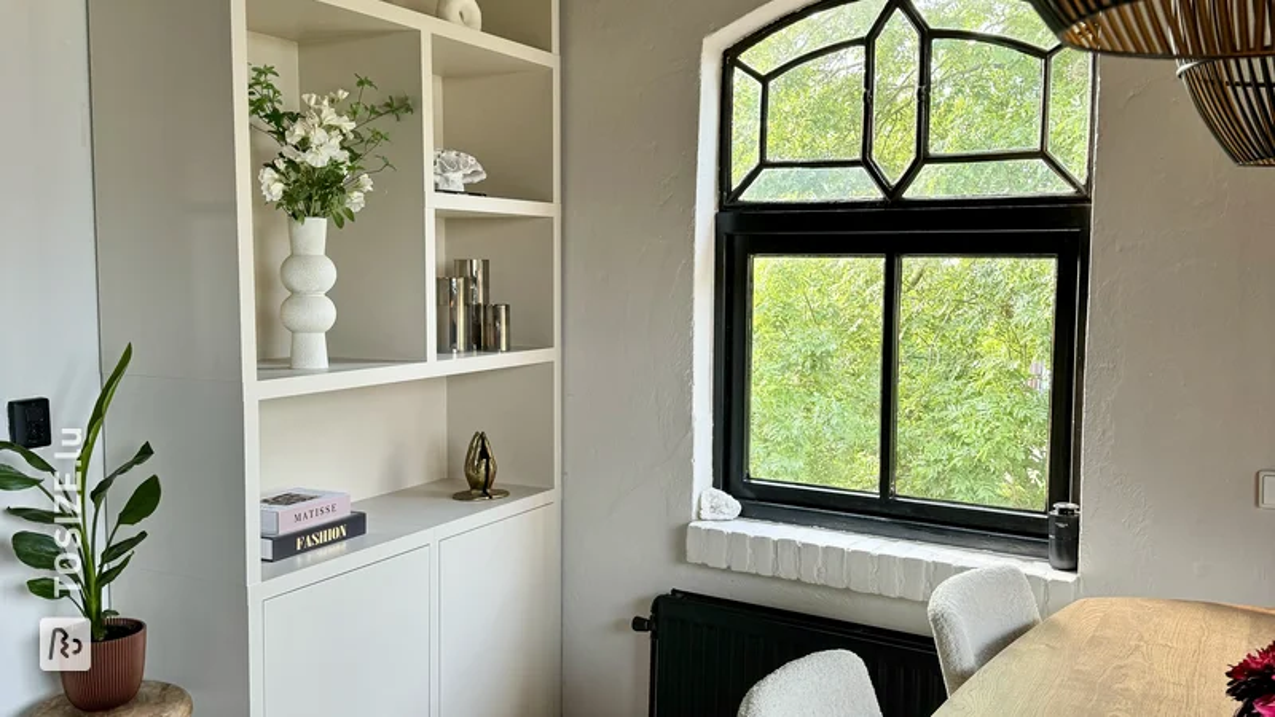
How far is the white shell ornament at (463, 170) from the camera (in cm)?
291.4
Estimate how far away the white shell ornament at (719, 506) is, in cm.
308.2
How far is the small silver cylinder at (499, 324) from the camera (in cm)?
311.3
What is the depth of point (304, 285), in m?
2.518
